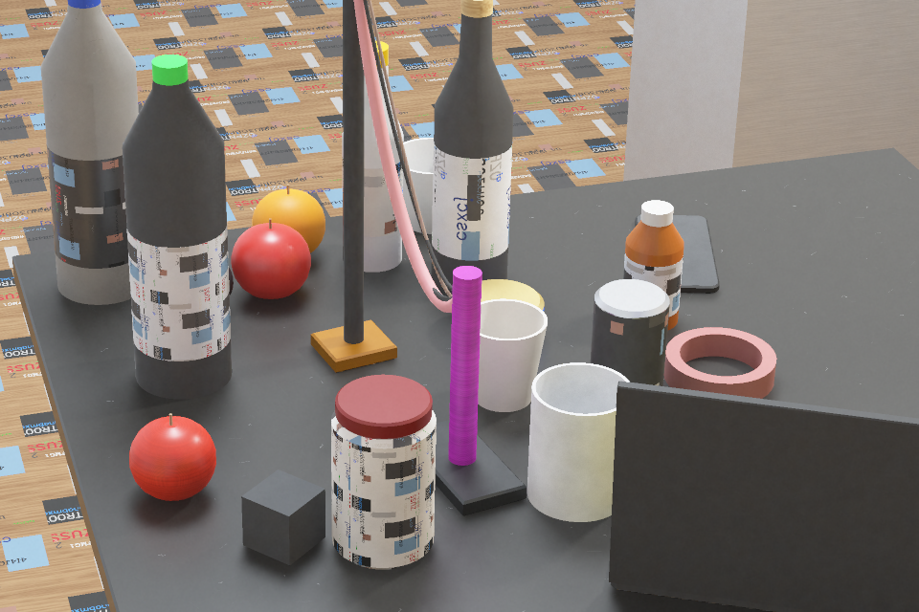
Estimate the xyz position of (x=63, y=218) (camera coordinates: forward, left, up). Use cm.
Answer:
(207.6, 37.7, 8.3)

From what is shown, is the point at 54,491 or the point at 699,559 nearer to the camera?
the point at 699,559

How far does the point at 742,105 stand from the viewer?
339.5cm

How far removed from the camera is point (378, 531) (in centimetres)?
172.2

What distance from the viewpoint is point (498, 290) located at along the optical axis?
2.08 meters

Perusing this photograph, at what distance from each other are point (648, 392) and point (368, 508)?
0.26 metres

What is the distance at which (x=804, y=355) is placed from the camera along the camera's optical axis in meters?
2.06

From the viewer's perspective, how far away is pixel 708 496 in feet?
5.40

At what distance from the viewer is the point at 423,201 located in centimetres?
223.1

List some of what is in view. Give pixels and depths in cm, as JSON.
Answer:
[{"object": "can", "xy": [631, 330], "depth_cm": 188.1}]

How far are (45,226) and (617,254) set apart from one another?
1.92m

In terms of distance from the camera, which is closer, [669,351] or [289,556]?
[289,556]

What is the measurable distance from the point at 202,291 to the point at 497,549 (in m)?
0.36

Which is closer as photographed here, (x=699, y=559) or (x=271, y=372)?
(x=699, y=559)

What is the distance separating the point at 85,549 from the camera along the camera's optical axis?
10.056 ft

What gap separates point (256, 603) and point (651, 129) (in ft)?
7.13

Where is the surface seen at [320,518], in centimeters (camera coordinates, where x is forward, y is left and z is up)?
(176.8, 11.3, -17.3)

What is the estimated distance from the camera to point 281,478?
1772mm
